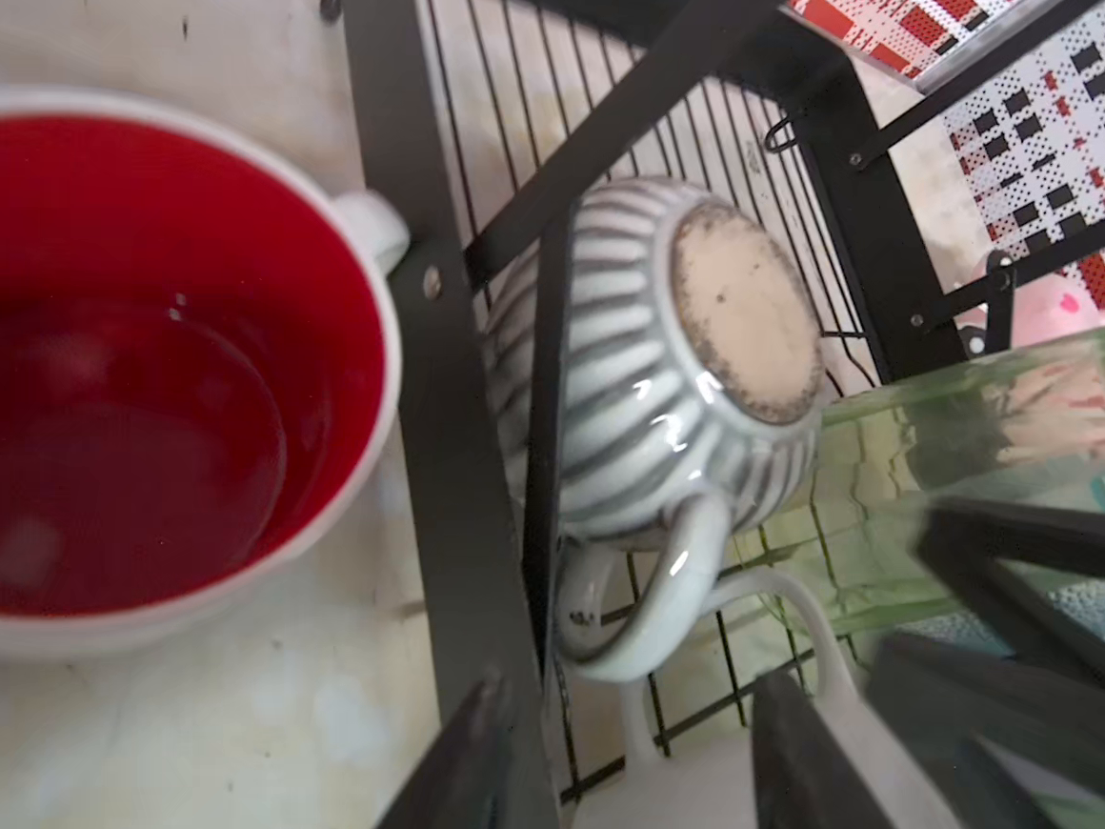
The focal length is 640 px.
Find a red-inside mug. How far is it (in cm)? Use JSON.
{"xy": [57, 354], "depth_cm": 15.2}
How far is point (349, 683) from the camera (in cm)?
17.2
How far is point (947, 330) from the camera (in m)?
0.350
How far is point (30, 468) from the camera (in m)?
0.143
